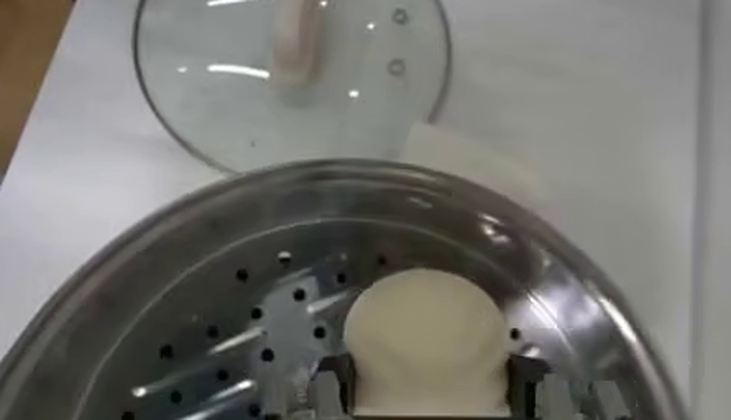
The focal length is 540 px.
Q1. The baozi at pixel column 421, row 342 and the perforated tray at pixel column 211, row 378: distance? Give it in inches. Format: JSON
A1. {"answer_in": 4.9}

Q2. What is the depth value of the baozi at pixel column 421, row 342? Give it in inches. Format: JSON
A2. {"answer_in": 8.5}

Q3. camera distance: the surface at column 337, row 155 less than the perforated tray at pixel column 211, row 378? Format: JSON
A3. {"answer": false}

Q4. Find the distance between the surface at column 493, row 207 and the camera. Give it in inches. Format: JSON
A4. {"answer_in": 9.6}

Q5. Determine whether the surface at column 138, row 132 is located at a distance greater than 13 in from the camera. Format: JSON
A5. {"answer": true}

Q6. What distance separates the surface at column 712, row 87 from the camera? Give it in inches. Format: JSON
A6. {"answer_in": 20.4}

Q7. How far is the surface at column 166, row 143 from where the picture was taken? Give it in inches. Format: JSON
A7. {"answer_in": 18.7}

